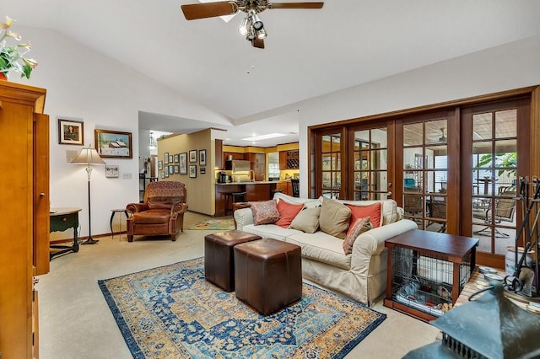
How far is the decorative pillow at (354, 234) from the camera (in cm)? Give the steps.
Endpoints: (369, 218), (343, 249)
True size ≈ 38.2 cm
Apparent size = √((369 - 343)² + (249 - 218)²) = 40 px
Focal length ≈ 250 px
Depth = focal length · true size / apparent size = 250 · 38.2 / 40 = 238.8 cm
